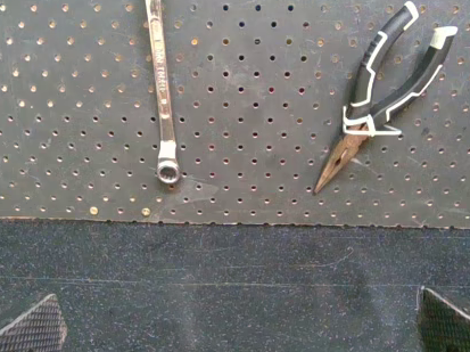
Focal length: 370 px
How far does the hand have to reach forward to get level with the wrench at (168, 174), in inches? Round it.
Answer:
Approx. 9 inches.
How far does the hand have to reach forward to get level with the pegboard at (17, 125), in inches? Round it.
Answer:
Approx. 9 inches.
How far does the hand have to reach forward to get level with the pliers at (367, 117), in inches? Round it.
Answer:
Approx. 9 inches.
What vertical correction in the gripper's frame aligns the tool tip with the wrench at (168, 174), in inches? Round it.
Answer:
The gripper's vertical error to the wrench at (168, 174), expressed in its own frame, is 3 inches down.
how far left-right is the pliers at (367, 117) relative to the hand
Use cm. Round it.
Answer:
Probably 10 centimeters to the right.
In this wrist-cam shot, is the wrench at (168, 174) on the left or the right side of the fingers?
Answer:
Confirmed: left.
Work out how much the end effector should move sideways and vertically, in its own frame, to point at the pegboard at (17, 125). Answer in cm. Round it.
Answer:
Move the gripper 21 centimeters to the left and 3 centimeters down.
